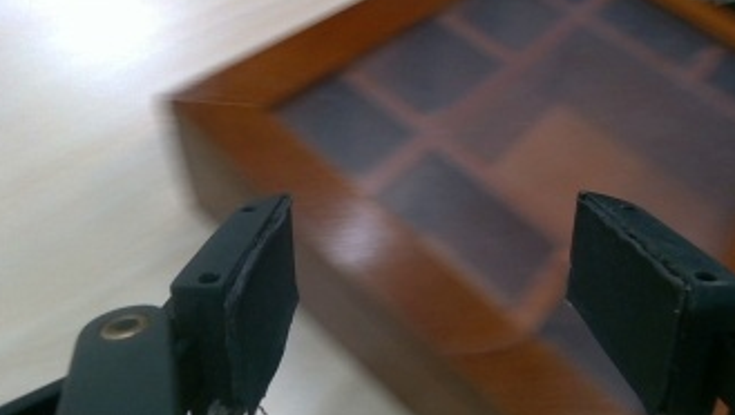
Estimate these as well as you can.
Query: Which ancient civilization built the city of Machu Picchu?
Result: The Inca built Machu Picchu.
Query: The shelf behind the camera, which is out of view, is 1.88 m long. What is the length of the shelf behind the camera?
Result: 1.88 m
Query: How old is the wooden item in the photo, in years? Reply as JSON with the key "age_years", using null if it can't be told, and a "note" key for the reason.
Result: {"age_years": null, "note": "The photo doesn't show how old the wooden item is."}
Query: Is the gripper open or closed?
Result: It is open.
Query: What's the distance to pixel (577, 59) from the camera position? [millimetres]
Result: 227 mm.
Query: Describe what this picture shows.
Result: A blurry close-up from a gripper shows its two dark jaws in front of a brown wooden box with a see-through top and divided sections, resting on a pale surface.
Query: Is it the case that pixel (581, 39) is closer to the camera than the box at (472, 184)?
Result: Nope.
